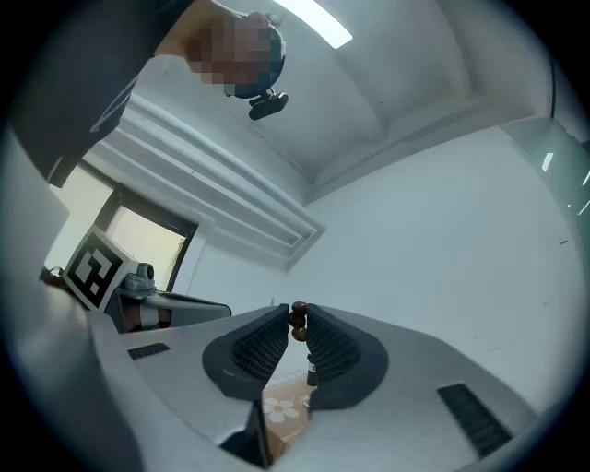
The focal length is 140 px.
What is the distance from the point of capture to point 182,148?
73.9 cm

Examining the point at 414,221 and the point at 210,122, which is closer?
the point at 414,221

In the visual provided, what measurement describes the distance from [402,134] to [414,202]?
3.931 ft

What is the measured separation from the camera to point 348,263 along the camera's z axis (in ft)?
3.518

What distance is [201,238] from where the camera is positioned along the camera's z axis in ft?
3.406

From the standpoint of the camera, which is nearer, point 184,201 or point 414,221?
point 414,221

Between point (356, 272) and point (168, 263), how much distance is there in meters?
1.635

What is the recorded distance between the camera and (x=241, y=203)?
127.5 cm

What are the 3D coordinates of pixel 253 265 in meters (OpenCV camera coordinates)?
(-0.436, 0.300, 1.350)

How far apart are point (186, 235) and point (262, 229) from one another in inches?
30.74

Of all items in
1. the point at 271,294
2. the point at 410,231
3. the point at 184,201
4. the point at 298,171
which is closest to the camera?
the point at 410,231

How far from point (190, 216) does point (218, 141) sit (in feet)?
3.048

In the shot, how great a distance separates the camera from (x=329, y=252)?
1.261 metres

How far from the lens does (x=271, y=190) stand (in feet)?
3.479

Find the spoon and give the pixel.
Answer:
(299, 323)

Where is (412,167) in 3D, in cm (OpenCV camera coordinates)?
(100.8, -59.1, 92.5)

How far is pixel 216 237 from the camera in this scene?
116.7 centimetres

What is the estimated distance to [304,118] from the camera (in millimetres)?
1544
